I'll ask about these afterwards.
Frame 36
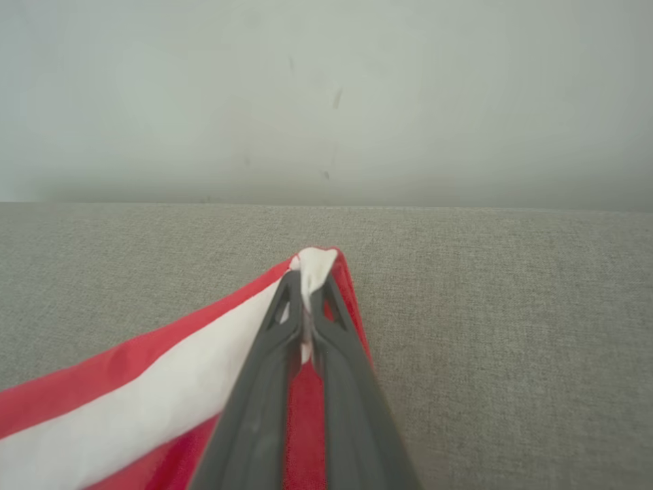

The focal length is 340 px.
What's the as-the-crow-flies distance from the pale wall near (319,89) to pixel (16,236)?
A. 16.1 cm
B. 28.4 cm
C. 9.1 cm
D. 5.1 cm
B
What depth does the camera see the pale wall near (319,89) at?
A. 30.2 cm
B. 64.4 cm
A
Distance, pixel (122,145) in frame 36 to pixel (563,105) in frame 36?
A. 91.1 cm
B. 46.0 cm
B
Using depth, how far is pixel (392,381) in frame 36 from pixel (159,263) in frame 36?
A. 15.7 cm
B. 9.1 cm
A
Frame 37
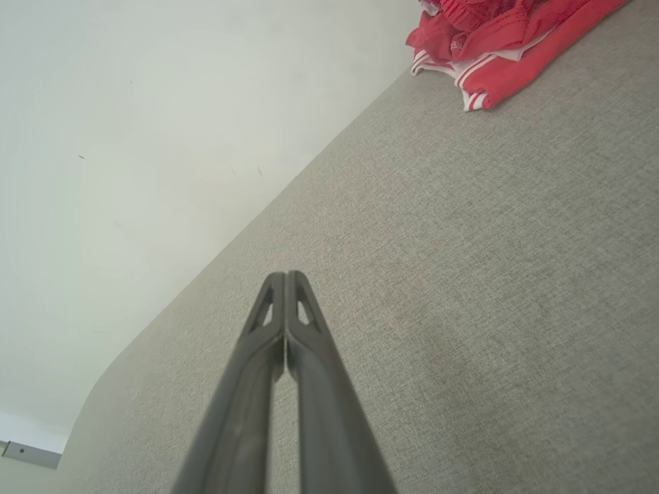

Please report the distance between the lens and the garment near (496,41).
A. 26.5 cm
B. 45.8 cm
A
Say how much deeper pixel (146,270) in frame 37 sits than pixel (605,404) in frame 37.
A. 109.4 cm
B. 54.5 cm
B
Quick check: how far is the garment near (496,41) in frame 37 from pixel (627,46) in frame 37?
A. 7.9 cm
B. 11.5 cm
A
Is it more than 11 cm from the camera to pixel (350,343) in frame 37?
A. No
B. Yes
B
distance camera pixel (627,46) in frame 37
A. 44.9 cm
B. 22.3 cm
B
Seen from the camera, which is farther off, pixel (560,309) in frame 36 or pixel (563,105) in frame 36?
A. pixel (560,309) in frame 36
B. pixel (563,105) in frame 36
B
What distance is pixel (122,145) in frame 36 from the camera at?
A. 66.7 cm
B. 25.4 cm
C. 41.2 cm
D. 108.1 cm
C
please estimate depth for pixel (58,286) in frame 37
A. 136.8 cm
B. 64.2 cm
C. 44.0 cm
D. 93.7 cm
B
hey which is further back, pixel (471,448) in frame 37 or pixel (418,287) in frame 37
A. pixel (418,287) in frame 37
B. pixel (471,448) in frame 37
A
